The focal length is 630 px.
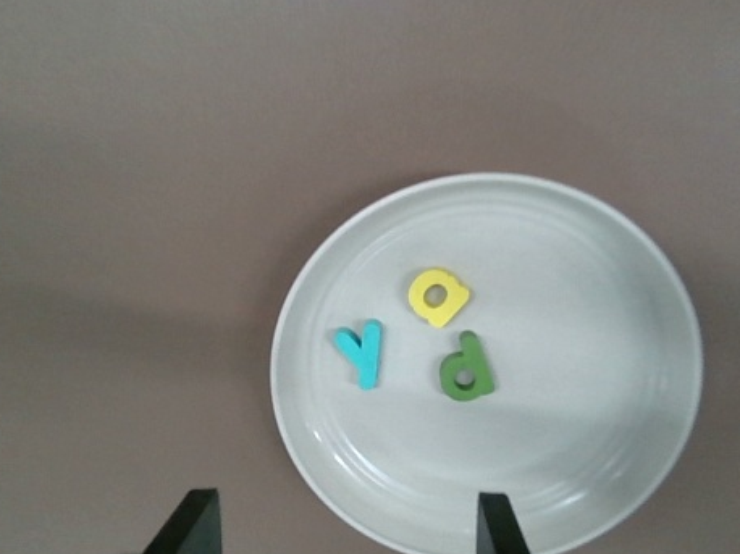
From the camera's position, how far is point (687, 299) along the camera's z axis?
267 mm

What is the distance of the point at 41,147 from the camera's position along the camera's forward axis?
0.30 meters

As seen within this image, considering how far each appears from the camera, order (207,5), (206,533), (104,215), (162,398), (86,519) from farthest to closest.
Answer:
1. (86,519)
2. (162,398)
3. (104,215)
4. (207,5)
5. (206,533)

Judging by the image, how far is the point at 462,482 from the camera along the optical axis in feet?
1.06

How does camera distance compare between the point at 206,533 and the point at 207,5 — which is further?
the point at 207,5

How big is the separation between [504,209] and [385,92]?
75mm

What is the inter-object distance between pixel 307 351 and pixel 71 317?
0.13m

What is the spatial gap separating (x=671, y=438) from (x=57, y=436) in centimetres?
32.0

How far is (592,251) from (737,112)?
0.286 ft

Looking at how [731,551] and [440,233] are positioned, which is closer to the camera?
[440,233]

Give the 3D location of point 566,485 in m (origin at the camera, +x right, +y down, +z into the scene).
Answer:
(0.101, 0.108, 0.315)

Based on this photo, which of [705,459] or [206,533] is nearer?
[206,533]

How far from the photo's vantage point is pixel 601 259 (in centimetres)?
28.0

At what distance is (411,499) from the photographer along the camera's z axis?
1.071 feet

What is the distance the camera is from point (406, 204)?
0.27m

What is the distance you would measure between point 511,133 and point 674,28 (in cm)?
8.1

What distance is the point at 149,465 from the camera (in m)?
0.35

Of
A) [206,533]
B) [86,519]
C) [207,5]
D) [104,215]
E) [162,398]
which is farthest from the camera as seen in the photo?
[86,519]

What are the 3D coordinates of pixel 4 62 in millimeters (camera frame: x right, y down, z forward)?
(-168, -99, 295)

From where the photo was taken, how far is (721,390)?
11.92 inches

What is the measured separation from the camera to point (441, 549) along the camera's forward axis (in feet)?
1.05

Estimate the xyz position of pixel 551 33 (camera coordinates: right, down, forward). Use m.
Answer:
(0.079, -0.105, 0.269)

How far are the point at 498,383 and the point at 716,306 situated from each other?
111 millimetres
